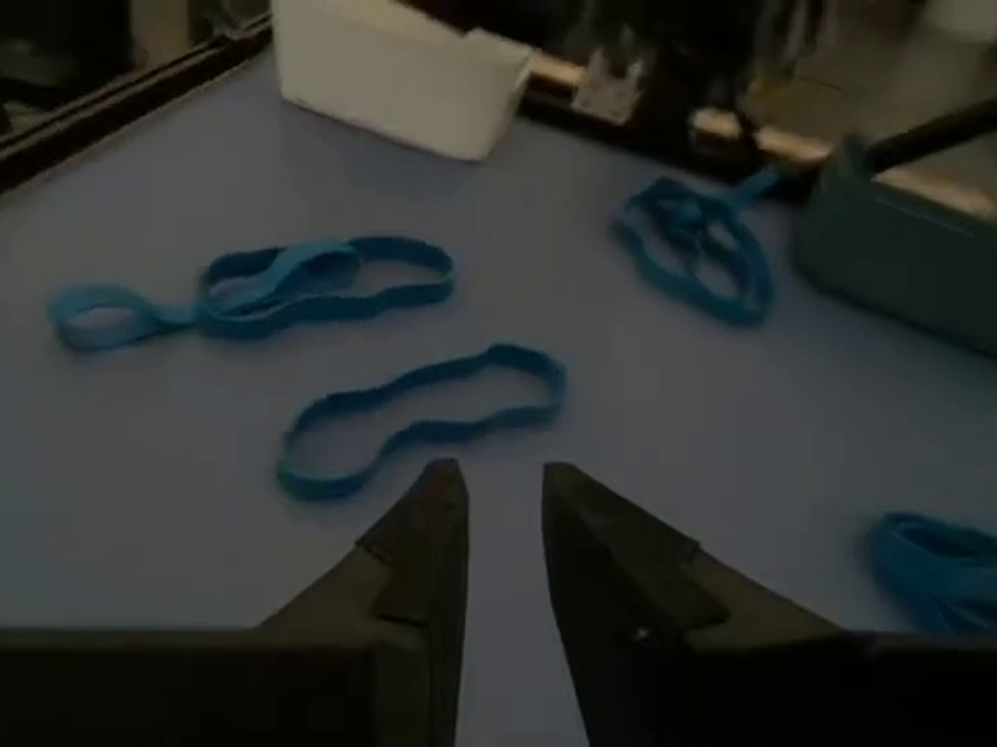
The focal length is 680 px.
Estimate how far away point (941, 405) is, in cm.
42.0
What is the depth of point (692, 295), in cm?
43.9
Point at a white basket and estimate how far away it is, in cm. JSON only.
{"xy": [422, 84], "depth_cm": 46.7}
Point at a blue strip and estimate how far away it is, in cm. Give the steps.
Position in the image: (273, 289)
Edge pixels: (53, 325), (453, 265)
Span in pixels = √((453 - 53)² + (325 - 265)²) = 404 px
True span ≈ 21.3 cm
Depth = focal length · true span / span in pixels = 680 · 21.3 / 404 = 35.9 cm
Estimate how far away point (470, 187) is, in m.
0.494
